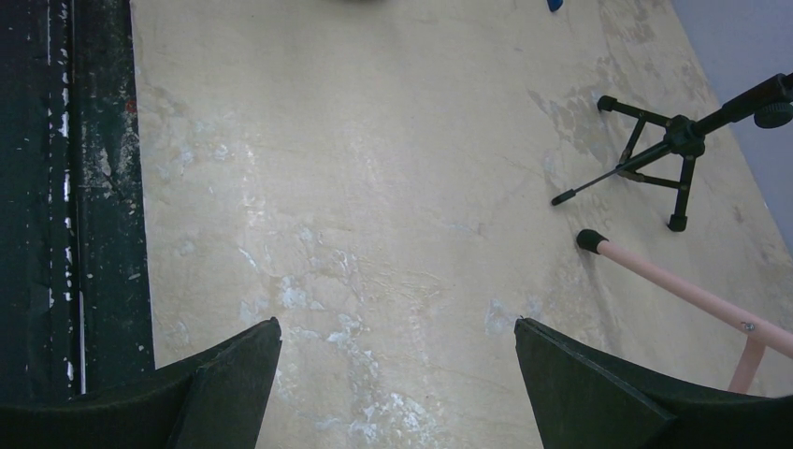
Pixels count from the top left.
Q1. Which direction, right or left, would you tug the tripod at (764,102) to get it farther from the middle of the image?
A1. Right

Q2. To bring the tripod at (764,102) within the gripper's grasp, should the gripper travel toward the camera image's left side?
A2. No

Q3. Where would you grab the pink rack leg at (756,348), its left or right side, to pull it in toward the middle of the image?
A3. Left

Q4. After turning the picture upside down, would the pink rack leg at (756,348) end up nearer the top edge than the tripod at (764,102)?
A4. Yes

